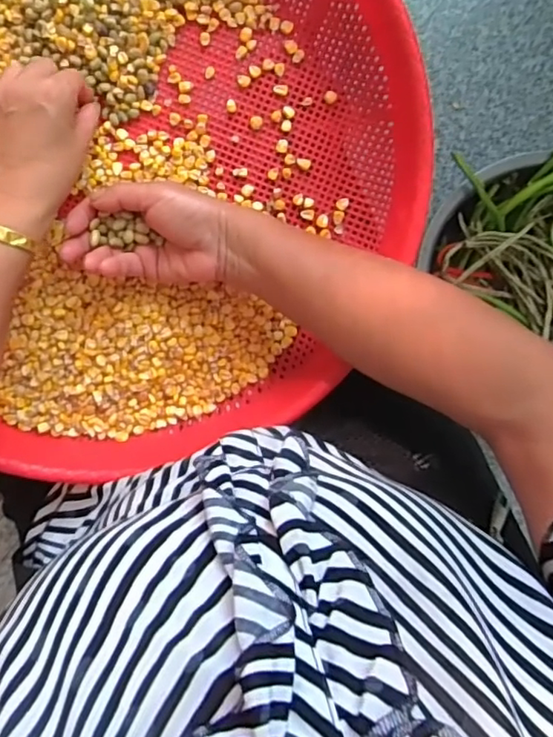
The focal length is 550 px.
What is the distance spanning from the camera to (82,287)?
41.5 centimetres

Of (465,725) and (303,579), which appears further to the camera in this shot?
(303,579)

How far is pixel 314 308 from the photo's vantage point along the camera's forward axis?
0.359 m

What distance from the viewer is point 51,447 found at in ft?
1.402

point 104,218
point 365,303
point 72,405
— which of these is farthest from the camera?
point 72,405

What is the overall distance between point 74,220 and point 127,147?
7.8 cm

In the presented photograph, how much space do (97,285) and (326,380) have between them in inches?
7.43

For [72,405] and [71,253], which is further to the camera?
[72,405]

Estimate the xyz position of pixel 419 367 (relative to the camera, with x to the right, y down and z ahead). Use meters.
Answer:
(0.081, -0.006, 0.341)

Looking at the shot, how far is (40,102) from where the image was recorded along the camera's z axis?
309 millimetres

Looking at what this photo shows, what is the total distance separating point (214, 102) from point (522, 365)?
0.915 ft

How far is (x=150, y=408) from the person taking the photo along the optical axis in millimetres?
449

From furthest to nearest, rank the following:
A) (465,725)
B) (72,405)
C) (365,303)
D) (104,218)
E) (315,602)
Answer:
(72,405)
(104,218)
(365,303)
(315,602)
(465,725)

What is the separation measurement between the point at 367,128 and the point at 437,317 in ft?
0.560

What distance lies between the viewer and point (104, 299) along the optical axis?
42.0 centimetres

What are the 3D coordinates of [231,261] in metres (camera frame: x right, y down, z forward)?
(-0.033, -0.077, 0.376)

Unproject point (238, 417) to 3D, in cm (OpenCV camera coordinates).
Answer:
(-3.2, 3.1, 44.2)

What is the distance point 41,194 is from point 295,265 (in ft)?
0.561

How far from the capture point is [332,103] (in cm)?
39.9

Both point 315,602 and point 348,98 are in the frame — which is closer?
point 315,602

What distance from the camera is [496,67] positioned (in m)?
0.772

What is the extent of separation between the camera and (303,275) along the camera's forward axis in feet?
1.171

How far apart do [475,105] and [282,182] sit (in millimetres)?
537
